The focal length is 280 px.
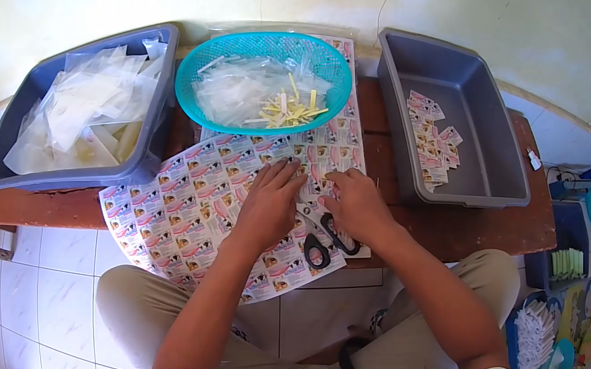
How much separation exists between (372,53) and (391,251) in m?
0.491

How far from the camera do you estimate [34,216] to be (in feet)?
1.480

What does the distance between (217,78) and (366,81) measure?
1.130 feet

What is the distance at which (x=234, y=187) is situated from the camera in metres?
0.495

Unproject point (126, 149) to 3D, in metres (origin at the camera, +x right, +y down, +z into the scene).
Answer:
(-0.303, -0.071, 0.433)

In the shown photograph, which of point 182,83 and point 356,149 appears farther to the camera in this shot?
point 356,149

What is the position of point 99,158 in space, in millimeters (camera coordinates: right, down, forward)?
(-353, -58, 412)

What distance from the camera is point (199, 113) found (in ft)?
1.530

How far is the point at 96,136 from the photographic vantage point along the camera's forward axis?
413 millimetres

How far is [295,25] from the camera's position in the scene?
54.0 centimetres

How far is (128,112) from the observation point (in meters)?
0.439

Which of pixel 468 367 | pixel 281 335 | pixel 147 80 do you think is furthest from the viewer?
pixel 281 335

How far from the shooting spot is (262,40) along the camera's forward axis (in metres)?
0.544

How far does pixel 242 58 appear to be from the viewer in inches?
20.83

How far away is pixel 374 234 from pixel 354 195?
2.55 inches

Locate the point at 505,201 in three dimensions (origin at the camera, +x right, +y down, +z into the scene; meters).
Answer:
(0.402, 0.019, 0.416)

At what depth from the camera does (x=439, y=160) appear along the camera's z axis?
542mm

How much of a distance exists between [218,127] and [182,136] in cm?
12.7

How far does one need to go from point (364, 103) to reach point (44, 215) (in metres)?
0.799

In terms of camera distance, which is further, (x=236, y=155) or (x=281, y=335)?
(x=281, y=335)

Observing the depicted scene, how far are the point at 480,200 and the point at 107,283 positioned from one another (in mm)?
613

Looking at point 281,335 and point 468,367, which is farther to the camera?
point 281,335

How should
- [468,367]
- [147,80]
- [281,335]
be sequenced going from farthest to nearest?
[281,335], [147,80], [468,367]
